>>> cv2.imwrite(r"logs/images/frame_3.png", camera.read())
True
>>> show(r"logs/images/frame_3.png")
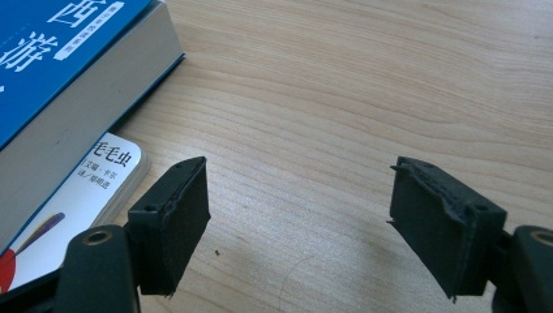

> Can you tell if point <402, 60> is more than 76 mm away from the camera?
Yes
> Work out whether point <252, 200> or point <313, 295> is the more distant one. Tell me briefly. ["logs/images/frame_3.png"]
point <252, 200>
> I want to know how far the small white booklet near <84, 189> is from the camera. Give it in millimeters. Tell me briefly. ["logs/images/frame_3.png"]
132 mm.
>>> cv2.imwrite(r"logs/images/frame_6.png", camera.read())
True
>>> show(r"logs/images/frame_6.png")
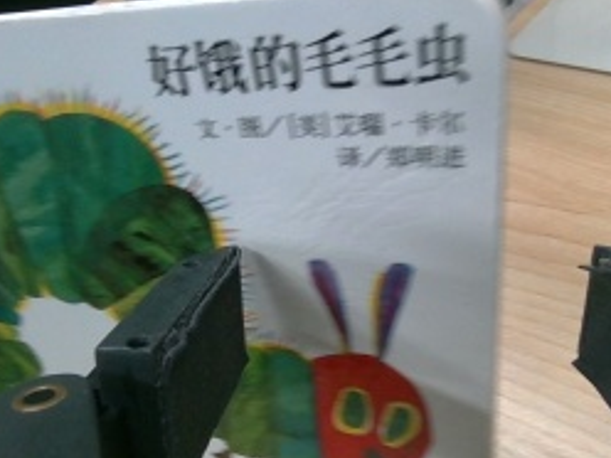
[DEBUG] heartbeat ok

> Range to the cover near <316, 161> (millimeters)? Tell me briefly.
96 mm.
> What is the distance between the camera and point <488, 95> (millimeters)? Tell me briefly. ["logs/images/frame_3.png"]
Estimated at 149 mm.
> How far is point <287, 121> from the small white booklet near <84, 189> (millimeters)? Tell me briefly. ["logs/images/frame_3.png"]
105 mm
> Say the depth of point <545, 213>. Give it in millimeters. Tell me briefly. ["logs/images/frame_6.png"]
Somewhere near 185 mm.
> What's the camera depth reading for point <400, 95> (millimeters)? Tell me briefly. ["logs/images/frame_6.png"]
Approximately 84 mm.
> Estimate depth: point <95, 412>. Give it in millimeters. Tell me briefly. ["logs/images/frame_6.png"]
63 mm.
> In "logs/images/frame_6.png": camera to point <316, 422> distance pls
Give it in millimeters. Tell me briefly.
123 mm, roughly.
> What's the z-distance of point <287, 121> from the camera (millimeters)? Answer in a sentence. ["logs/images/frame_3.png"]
The depth is 154 mm.
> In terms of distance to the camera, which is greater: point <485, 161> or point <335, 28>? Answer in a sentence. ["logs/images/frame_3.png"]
It's point <335, 28>.
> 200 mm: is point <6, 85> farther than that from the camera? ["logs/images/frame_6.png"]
No
